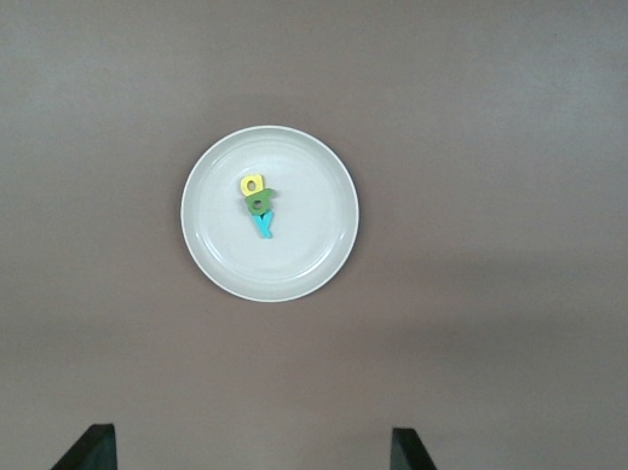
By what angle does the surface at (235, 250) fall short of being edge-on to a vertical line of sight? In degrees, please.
approximately 87°
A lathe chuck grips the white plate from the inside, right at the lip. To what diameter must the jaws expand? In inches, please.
approximately 7.1 inches
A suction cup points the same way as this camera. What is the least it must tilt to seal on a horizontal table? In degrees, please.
approximately 10°
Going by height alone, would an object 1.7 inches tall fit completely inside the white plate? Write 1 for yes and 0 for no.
0
